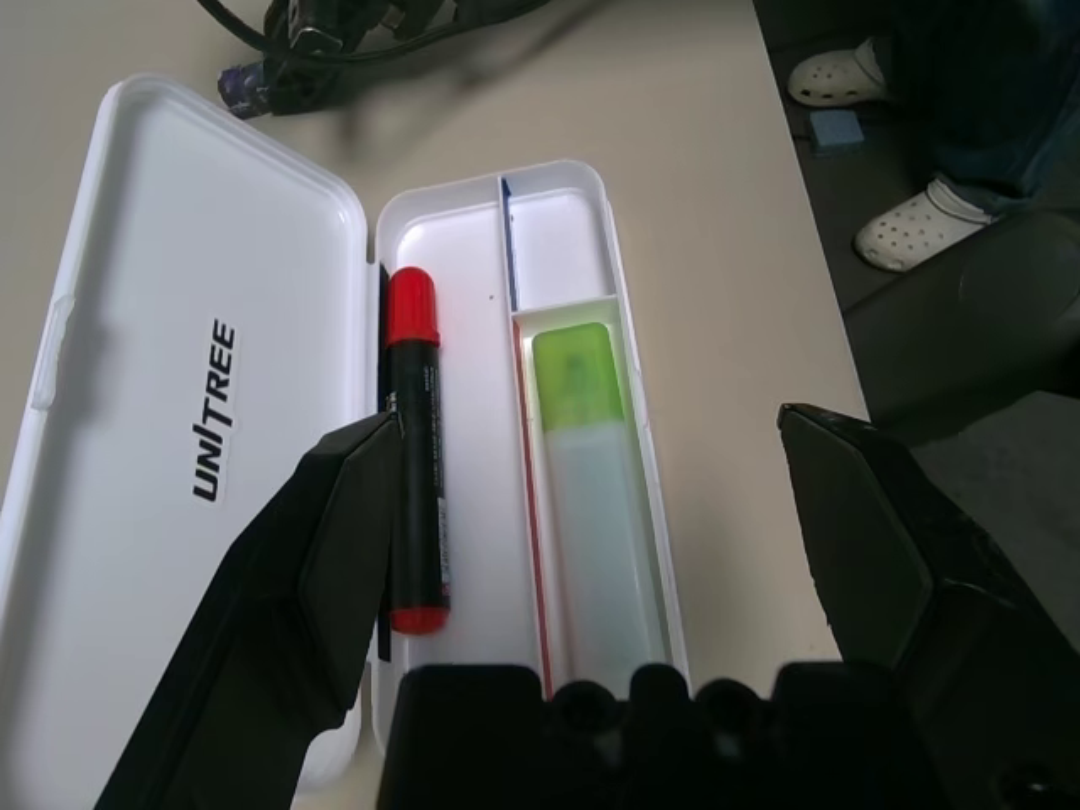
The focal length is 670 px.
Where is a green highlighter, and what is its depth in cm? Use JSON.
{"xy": [594, 464], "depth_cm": 21.2}
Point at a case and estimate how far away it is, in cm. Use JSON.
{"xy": [211, 336], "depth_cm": 18.4}
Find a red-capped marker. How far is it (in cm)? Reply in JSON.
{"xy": [417, 552], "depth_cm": 19.1}
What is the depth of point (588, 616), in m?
0.194
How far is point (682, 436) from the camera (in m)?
0.214
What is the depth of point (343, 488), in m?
0.098
